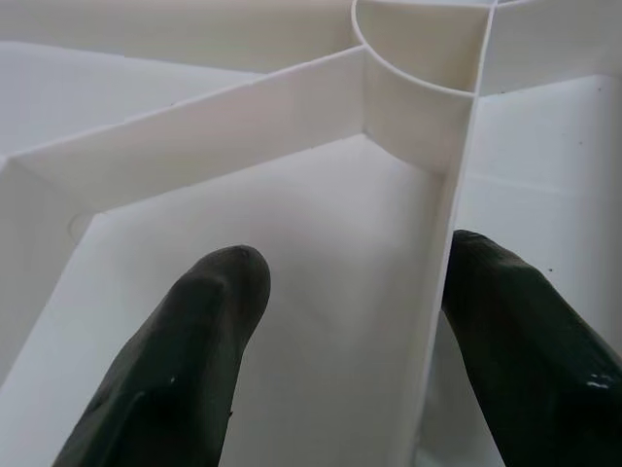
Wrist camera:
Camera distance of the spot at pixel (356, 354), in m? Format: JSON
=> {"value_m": 0.103}
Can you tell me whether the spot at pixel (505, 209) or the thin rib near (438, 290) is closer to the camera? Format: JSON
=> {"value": "thin rib near (438, 290)"}
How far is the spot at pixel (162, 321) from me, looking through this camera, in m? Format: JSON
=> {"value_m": 0.065}
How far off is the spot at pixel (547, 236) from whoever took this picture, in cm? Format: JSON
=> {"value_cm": 11.3}
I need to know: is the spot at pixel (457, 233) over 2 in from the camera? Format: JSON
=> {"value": true}
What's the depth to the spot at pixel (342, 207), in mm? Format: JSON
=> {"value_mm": 131}
